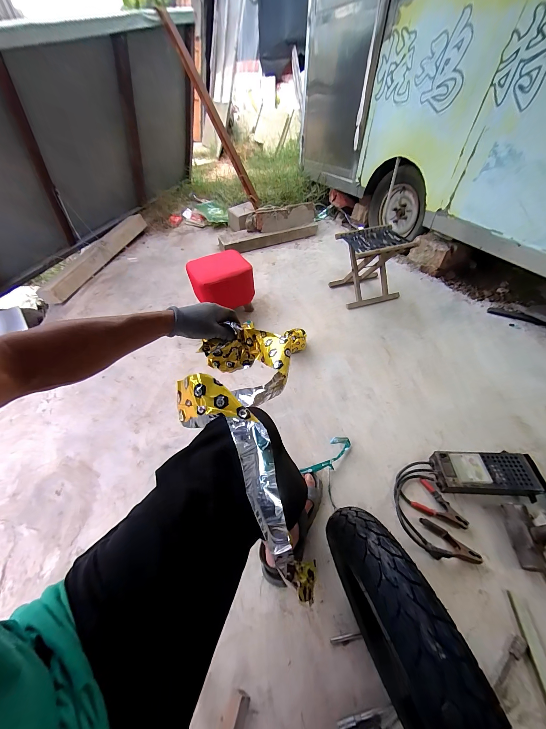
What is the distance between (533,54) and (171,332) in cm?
160.0

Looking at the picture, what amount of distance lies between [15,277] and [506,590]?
9.227 ft

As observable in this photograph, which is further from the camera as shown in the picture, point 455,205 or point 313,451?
point 455,205

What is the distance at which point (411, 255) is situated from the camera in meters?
1.623

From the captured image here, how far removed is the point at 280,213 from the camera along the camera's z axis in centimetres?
188.4

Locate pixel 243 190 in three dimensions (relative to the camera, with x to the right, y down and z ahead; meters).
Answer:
(-0.240, -1.396, 2.074)

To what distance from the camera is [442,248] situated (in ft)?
4.740

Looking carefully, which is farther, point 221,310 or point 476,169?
point 476,169

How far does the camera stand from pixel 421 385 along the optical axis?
39.71 inches

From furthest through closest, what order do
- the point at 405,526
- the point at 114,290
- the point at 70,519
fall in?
the point at 114,290, the point at 70,519, the point at 405,526

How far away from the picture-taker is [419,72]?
1273 millimetres

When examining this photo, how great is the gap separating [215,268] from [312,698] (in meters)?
1.371

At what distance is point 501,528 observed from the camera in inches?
27.13

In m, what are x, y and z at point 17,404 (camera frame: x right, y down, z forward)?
(-1.131, 0.176, 1.145)

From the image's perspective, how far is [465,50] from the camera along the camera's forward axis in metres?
1.096

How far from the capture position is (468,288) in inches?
56.82

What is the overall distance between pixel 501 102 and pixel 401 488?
1534mm

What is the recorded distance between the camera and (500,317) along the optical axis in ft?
4.110

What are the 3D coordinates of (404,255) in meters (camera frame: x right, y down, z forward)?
(0.847, -0.704, 1.671)

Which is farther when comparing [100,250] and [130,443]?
[100,250]

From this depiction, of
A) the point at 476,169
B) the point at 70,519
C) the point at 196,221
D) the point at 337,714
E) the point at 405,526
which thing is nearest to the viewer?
the point at 337,714

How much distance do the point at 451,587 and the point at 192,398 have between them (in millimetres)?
767

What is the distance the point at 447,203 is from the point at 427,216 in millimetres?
112
